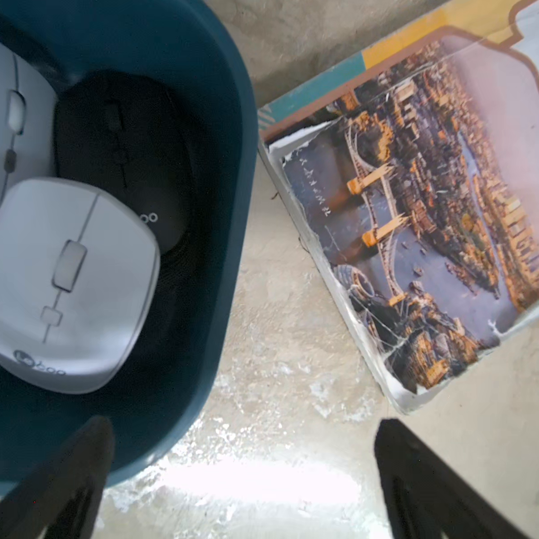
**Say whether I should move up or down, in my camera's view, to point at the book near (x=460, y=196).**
Up

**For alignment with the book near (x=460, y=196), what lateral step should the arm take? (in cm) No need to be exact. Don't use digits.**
Right: thirteen centimetres

